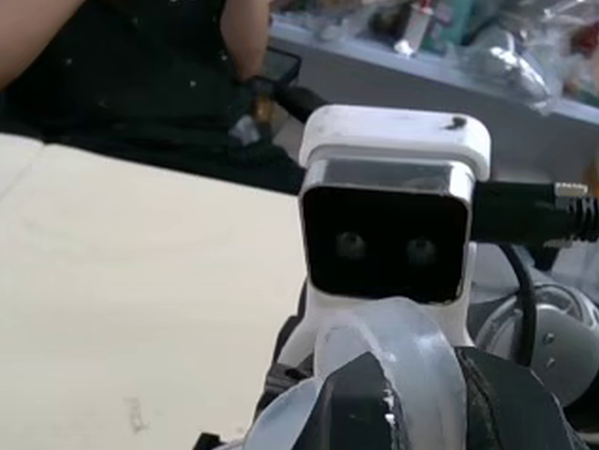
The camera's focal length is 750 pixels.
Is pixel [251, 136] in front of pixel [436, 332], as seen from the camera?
no
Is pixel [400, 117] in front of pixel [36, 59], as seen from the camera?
yes
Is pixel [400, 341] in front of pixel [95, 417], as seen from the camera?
yes
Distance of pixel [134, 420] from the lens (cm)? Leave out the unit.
38.4
